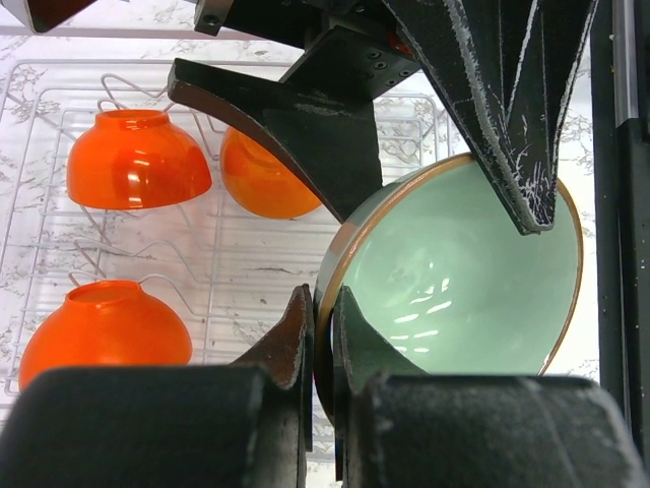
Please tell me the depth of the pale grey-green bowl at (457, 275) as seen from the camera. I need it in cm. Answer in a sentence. The camera is separated from the pale grey-green bowl at (457, 275) by 17.1 cm.
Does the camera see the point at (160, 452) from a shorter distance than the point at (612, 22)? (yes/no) yes
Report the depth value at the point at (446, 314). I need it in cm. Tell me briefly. The point at (446, 314) is at a depth of 17.5 cm.
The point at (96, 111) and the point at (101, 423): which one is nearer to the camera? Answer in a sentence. In the depth comparison of the point at (96, 111) and the point at (101, 423), the closer one is the point at (101, 423).
